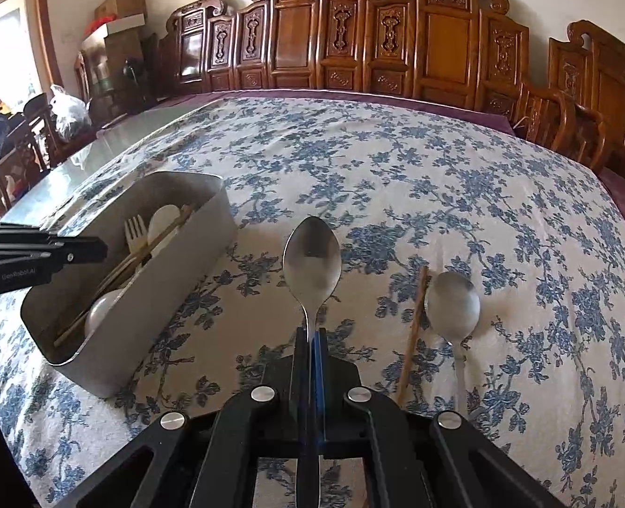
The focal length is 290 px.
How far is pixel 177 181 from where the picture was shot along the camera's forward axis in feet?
0.89

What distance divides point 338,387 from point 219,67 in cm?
174.8

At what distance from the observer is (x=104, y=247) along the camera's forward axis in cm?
19.5

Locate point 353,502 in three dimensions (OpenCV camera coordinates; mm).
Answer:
(22, 131, 109)

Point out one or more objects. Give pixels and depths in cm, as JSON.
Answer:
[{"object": "single chopstick", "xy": [414, 330], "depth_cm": 18.4}, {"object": "flowered tablecloth", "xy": [452, 195], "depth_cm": 29.5}, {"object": "steel spoon", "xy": [312, 265], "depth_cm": 14.3}]

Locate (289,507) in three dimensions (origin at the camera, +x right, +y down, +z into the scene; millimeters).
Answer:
(-12, 134, 108)

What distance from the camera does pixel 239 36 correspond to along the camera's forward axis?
118.9cm

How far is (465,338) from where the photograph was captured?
0.577 ft

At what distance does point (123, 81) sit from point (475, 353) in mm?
2127

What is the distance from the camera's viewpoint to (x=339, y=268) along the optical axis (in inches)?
5.67

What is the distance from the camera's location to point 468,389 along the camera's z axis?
0.488ft

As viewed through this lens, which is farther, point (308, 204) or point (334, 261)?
point (308, 204)

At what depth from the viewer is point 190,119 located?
572 millimetres

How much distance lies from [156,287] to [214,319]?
0.05 meters

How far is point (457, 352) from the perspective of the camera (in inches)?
6.60

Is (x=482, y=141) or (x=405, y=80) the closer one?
(x=482, y=141)

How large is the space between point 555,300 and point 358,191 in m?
0.23

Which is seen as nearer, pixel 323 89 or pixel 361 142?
pixel 361 142
